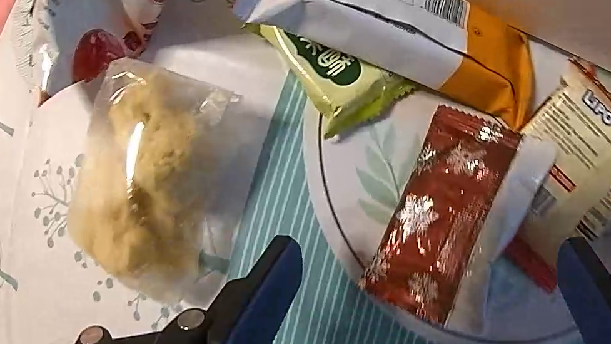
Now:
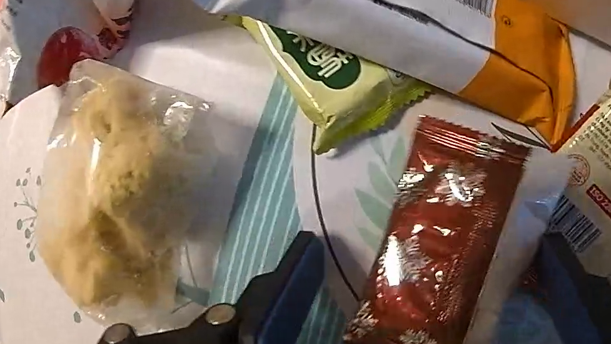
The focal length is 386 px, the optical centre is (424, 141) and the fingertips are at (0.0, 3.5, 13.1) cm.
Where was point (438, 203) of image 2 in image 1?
[448, 173]
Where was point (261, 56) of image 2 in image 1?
[275, 58]
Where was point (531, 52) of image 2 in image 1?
[497, 56]
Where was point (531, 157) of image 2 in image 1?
[524, 142]
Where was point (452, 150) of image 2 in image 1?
[461, 132]
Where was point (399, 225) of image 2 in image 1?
[415, 188]
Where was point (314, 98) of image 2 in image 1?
[324, 92]
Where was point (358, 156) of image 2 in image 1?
[357, 141]
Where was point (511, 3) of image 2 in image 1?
[480, 17]
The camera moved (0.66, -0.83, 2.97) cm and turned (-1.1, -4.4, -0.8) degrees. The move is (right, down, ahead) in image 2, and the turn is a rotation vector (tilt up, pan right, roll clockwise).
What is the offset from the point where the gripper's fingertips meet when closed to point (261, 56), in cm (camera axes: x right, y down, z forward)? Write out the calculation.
Same point in image 1: (275, 58)
Lens distortion: large, but it mostly cancels out here
With the camera's turn undone = (275, 58) rotated by (1.1, 4.4, 0.8) degrees = (309, 51)
Shift in x = 309 - 261 = 48 px
Pixels from centre = 309 - 424 = -115 px
Depth = (focal length * move right - pixels from centre * move ahead) / shift = (386 * 0.66 - (-115) * 2.97) / 48 = (254.76 - (-341.55)) / 48 = 596.31 / 48 = 12.4 cm
Right of the camera ≈ -5.7 cm
Down from the camera ≈ -3.0 cm
Offset = (right, down, depth) - fingertips = (-5.7, -3.0, 12.4) - (0.0, 3.5, 13.1) = (-5.7, -6.5, -0.7) cm
If I closed now, would that point be between the fingertips? no
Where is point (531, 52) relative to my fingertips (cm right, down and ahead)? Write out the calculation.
Same point in image 1: (497, 56)
Lens distortion: small
With the camera's turn undone = (497, 56) rotated by (1.1, 4.4, 0.8) degrees = (530, 48)
Shift in y = 48 - 52 = -4 px, too small to triangulate
Estimated depth ≈ 11.8 cm
Right of the camera ≈ 3.4 cm
Down from the camera ≈ -2.8 cm
Offset = (right, down, depth) - fingertips = (3.4, -2.8, 11.8) - (0.0, 3.5, 13.1) = (3.4, -6.3, -1.3) cm
If I closed now, would that point be between the fingertips? no
